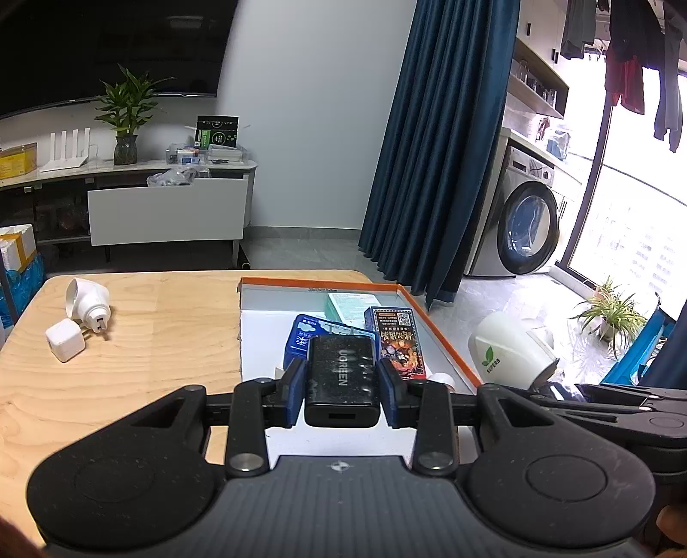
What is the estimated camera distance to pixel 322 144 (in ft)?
4.269

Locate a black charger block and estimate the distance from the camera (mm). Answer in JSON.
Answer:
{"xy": [342, 378], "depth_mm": 128}

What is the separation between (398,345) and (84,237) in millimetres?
1124

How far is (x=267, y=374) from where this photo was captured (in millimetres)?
277

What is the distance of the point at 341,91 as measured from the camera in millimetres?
1190

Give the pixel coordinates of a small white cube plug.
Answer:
(65, 346)

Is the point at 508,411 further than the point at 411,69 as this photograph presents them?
No

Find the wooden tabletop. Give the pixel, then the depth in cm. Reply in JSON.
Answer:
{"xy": [163, 344], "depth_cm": 28.2}

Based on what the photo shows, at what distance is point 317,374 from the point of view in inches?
5.11

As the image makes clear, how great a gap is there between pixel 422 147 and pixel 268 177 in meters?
0.664

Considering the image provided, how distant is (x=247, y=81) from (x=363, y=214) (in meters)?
0.852

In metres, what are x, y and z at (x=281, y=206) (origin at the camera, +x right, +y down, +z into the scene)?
(-0.268, -0.391, 1.403)

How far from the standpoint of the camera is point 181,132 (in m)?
1.055

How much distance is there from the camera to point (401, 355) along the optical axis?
10.81 inches

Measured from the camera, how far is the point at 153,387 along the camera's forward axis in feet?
0.761

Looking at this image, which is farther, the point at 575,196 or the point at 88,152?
the point at 575,196

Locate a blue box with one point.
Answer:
(301, 337)

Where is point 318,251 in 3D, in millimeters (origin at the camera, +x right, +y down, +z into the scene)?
(-100, -186, 1448)

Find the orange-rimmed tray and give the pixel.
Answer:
(447, 344)

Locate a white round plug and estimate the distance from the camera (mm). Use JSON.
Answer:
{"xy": [88, 301], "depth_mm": 257}

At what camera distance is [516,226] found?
1243 millimetres

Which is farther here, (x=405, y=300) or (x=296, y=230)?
(x=296, y=230)

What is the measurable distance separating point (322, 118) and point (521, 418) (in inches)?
55.33
